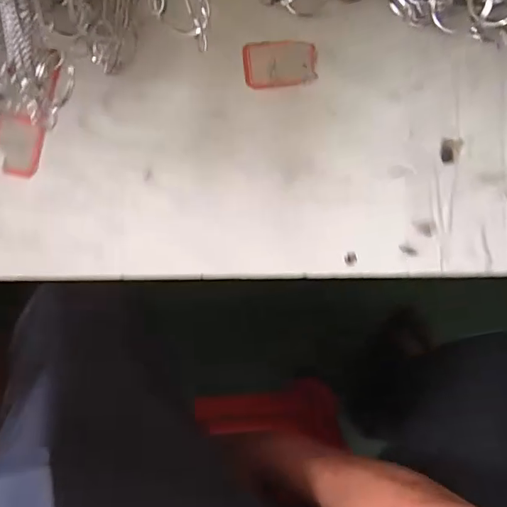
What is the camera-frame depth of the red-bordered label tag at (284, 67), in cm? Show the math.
Opposite edges: (243, 66), (317, 60)
Actual size parallel to the image plane: about 3.7 cm
Apparent size = sqrt((317 - 243)^2 + (66 - 60)^2) = 74 px
Focal length: about 460 px
Distance = focal length * actual size / apparent size = 460 * 3.7 / 74 = 23.0 cm
